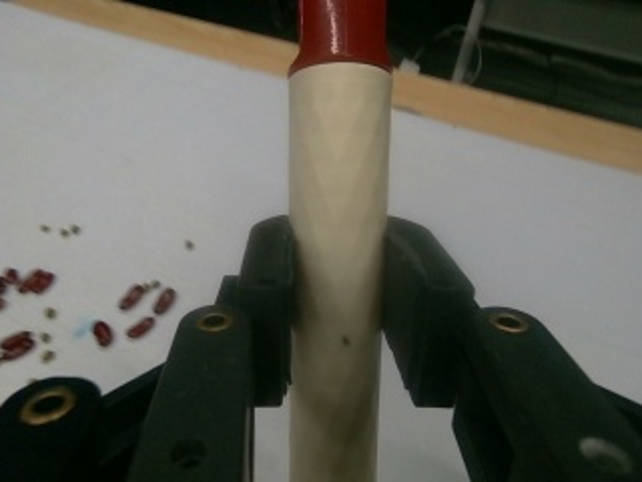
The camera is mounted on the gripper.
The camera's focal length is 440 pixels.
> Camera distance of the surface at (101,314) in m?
Depth: 0.228 m.
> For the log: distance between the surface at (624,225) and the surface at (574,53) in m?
1.524 m
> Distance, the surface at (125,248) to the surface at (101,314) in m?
Just about 0.047 m.
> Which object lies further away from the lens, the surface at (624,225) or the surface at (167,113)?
I'd go with the surface at (167,113).
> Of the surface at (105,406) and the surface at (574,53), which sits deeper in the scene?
The surface at (574,53) is further away.
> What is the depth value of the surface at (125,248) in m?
0.259 m or so.
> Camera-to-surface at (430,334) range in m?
Approximately 0.078 m.
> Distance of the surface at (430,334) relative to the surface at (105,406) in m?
approx 0.054 m
